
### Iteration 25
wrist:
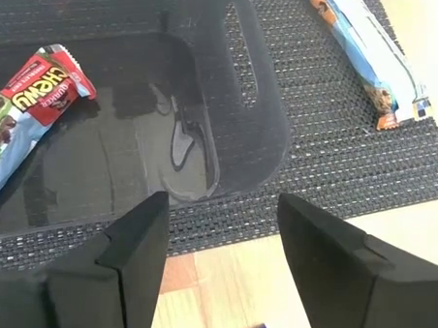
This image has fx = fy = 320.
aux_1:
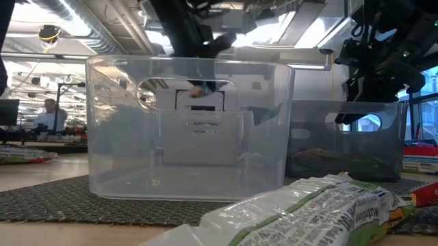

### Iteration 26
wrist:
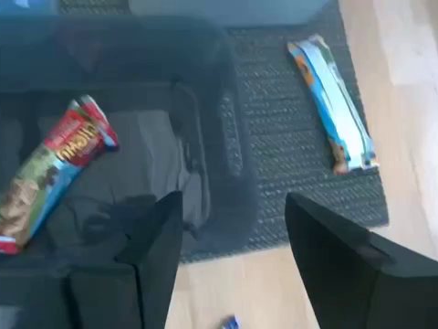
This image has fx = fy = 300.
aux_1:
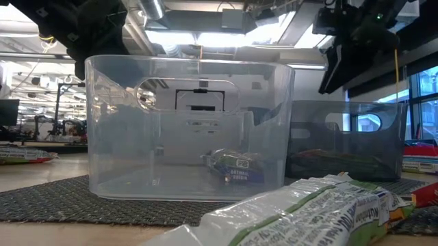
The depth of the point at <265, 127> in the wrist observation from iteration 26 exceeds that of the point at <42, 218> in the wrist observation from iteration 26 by 0.071 metres.
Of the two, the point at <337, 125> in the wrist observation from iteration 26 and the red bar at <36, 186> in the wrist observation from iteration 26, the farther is the point at <337, 125> in the wrist observation from iteration 26.
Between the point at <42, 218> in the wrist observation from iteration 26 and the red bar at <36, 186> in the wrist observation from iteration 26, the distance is 0.024 metres.
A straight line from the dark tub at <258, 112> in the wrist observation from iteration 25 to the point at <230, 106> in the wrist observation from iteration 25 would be 0.019 metres long.
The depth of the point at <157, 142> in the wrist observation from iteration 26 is 0.237 metres.
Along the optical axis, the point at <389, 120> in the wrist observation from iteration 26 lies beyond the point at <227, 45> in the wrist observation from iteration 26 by 0.121 metres.
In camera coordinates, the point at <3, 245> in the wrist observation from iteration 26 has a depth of 0.179 metres.
